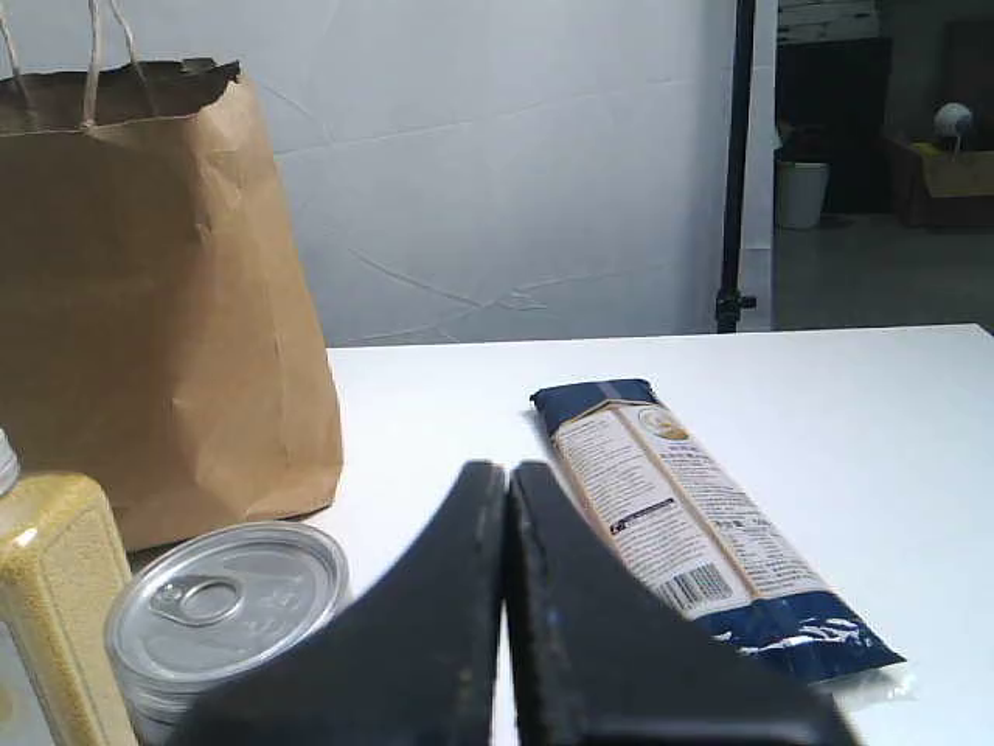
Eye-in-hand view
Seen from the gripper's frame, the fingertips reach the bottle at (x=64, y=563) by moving 159 mm left, 103 mm down and 141 mm forward.
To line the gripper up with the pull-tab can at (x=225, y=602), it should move 91 mm left and 99 mm down.
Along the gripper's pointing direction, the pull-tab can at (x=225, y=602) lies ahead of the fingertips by 113 mm.
